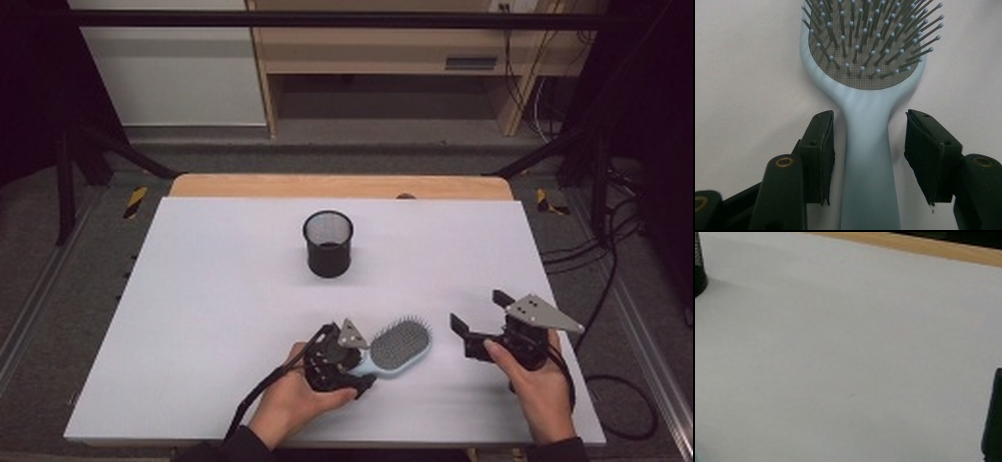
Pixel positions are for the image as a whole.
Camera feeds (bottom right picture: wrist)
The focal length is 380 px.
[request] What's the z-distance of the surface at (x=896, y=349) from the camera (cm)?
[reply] 27.0 cm.
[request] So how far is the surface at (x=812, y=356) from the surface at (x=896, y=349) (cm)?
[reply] 5.8 cm.
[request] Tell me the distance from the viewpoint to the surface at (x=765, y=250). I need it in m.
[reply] 0.398 m.
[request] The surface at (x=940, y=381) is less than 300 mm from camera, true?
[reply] Yep.
